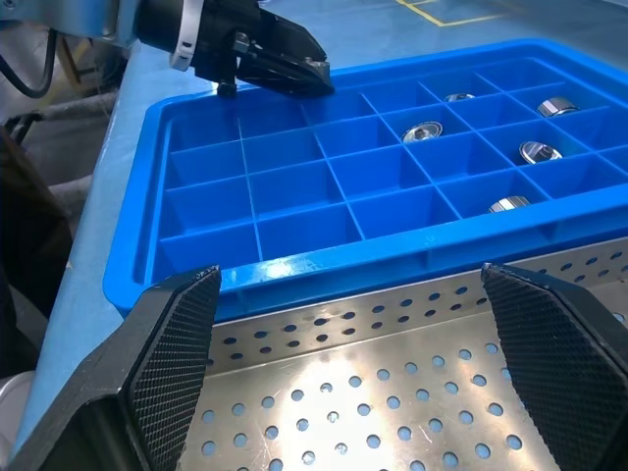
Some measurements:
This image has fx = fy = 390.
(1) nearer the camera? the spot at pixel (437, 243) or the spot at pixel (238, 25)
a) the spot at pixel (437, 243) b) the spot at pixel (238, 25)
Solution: a) the spot at pixel (437, 243)
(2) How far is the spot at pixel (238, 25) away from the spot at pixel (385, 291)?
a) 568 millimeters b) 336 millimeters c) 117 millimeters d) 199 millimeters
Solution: d) 199 millimeters
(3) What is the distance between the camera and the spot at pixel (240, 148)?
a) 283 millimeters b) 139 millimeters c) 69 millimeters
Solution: a) 283 millimeters
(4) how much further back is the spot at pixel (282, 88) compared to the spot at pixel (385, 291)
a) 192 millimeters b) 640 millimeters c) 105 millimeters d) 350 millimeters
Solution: c) 105 millimeters
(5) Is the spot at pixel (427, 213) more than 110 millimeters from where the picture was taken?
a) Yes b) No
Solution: a) Yes
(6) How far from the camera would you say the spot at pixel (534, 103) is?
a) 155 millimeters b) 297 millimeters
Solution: b) 297 millimeters
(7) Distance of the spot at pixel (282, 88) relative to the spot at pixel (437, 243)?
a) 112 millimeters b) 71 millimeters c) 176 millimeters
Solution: c) 176 millimeters
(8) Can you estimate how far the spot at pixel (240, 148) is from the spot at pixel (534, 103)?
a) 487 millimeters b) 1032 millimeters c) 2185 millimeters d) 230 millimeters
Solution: d) 230 millimeters
